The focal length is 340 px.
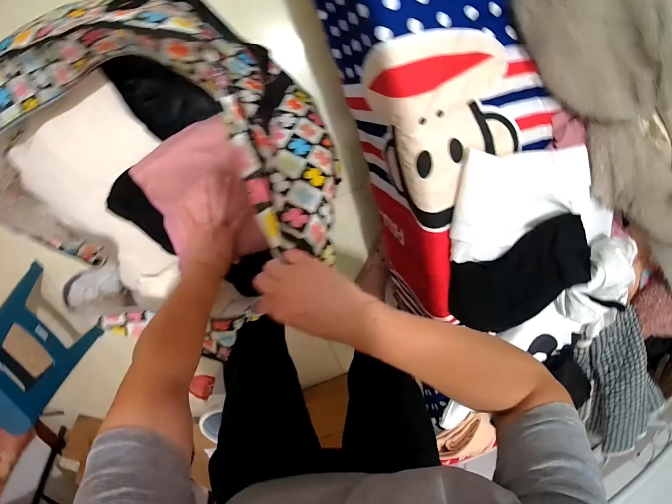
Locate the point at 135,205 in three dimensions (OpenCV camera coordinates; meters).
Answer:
(-0.320, -0.072, 0.477)

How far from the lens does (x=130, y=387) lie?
9.68 inches

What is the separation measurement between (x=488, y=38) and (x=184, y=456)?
2.033ft

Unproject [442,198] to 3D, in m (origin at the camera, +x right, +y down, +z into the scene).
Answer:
(0.159, -0.077, 0.485)

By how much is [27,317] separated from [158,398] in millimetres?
920

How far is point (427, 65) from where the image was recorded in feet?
1.304

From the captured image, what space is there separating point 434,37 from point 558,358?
70.4 cm

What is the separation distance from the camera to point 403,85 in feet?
1.329

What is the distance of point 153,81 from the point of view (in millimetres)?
469

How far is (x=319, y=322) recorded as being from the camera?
0.319 m

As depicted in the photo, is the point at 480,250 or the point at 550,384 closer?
the point at 550,384

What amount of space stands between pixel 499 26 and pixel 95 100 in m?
0.636

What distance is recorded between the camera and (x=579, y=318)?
546mm

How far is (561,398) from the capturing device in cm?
24.4

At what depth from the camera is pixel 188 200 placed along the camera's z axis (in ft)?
1.617

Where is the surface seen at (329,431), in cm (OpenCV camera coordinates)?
(-0.7, 55.0, 94.6)

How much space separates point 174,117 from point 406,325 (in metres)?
0.485

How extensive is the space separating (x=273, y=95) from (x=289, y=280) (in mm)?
314

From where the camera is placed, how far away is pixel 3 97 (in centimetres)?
26.2
